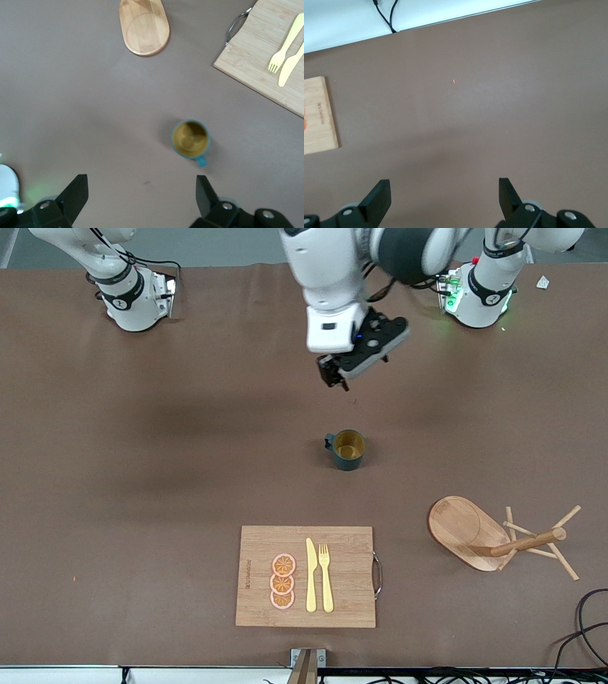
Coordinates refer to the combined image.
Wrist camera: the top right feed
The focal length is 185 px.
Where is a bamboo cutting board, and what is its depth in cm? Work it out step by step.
Location: (319, 119)
Endpoints: (308, 78), (321, 151)
Size in pixels = √((321 − 308)² + (151 − 78)²) = 74 px
Physical size ≈ 24.2 cm
Depth = focal length × physical size ÷ size in pixels = 185 × 24.2 ÷ 74 = 60.5 cm
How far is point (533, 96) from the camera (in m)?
0.58
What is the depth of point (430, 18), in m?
0.59
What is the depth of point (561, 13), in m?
0.58
